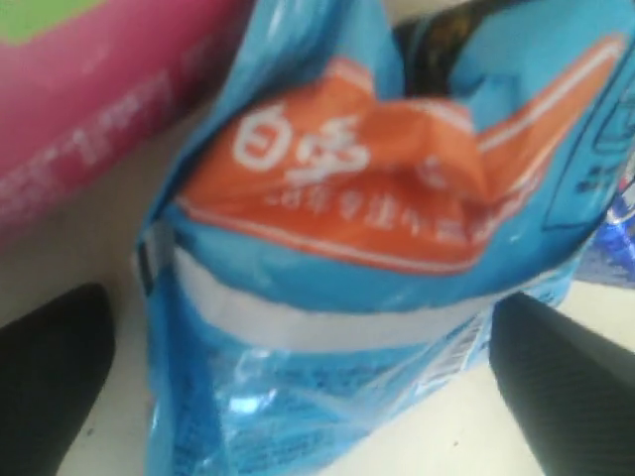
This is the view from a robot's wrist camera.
Depth reading at pixel 266,281 in m? Roughly is fine. Reply in plain English.
Answer:
Seen from the camera, pixel 266,281 lies at a depth of 0.07 m.
So how much further back is pixel 520,412 than pixel 292,248, then in m? Roughly is fine. Reply in plain English.
Answer:
Behind pixel 292,248, at a greater camera distance, sits pixel 520,412, by 0.03 m.
camera to pixel 402,183 distance pls
In m, please. Roughly is fine. Reply in plain English.
Answer:
Seen from the camera, pixel 402,183 lies at a depth of 0.07 m.
Find the distance between pixel 533,67 and the camera. In m, please. Roughly is fine. Reply in plain English.
Answer:
From the look of it, pixel 533,67 is 0.07 m from the camera.
I'm trying to tell which is farther from the camera, pixel 212,188 or pixel 385,448. Reply in plain English.
Answer:
Measured from the camera, the farther of pixel 212,188 and pixel 385,448 is pixel 385,448.
Any idea how far pixel 292,248 is from pixel 402,183 in m? Roughly is fine. Reply in plain English.
Answer:
As the crow flies, pixel 292,248 to pixel 402,183 is 0.02 m.
